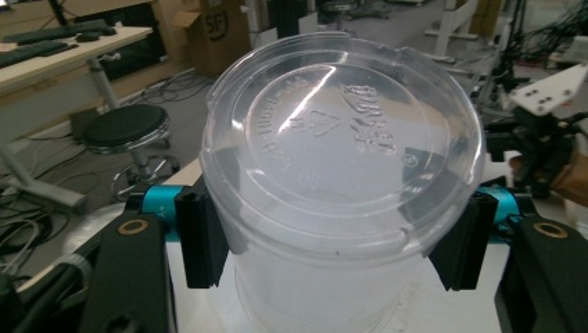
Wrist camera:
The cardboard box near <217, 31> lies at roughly two hundred forty-two centimetres from the camera.
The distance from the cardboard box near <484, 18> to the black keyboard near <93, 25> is three hundred twenty-seven centimetres.
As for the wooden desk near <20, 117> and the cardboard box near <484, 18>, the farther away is the cardboard box.
